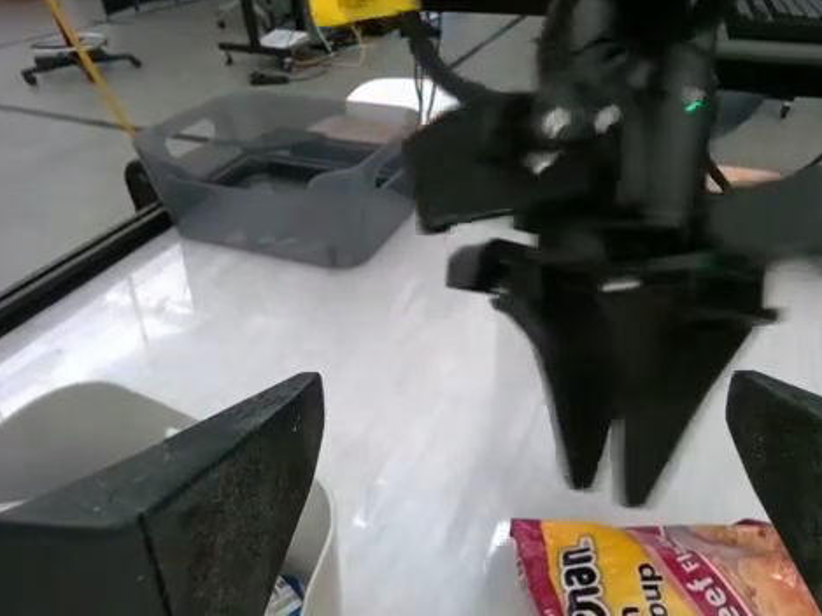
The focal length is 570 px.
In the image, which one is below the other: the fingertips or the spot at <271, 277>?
In the image, the fingertips are below the spot at <271, 277>.
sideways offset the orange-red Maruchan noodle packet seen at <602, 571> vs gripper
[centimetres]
About 3.7 cm right.
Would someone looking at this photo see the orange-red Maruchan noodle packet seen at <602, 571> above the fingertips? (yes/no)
No.
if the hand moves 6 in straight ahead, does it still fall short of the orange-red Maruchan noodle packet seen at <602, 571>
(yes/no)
No.
